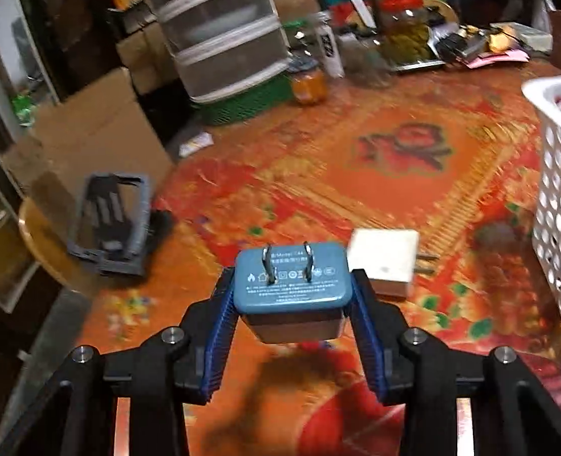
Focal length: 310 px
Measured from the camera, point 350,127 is 42.7 cm away.
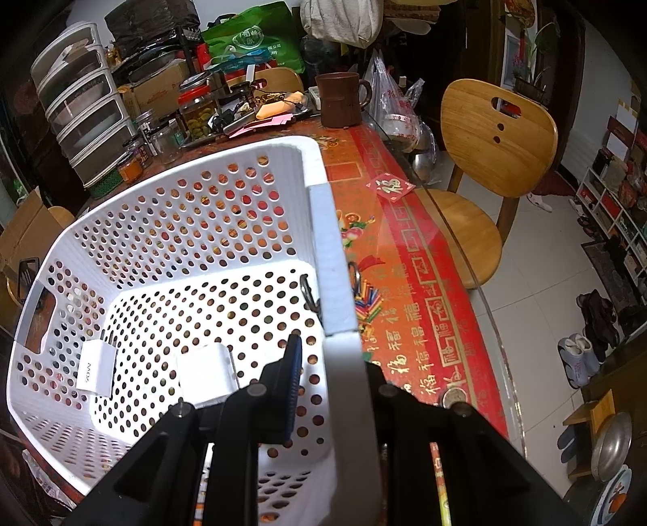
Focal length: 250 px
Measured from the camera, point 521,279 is 102.2 cm away.
